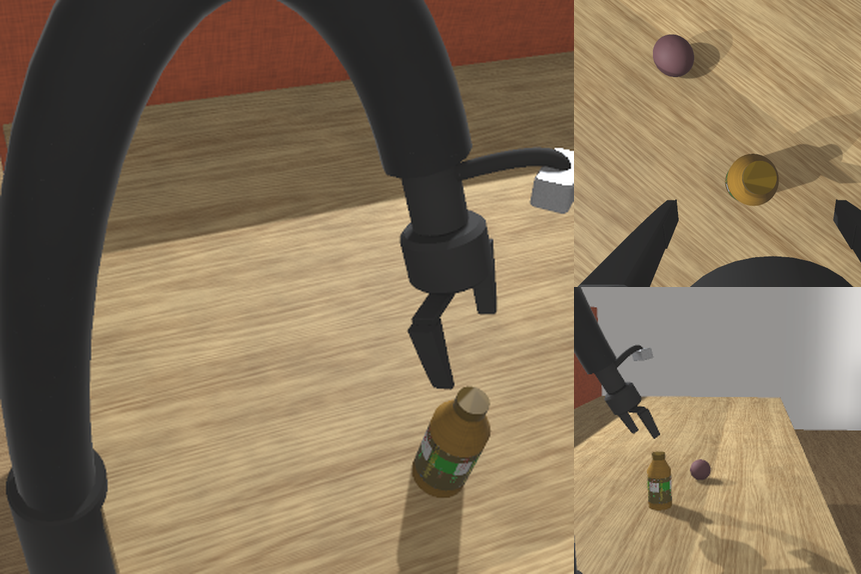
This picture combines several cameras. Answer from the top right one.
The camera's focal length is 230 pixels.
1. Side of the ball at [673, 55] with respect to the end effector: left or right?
left
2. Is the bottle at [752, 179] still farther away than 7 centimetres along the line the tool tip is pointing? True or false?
false
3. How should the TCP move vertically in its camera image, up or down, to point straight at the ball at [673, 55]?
up
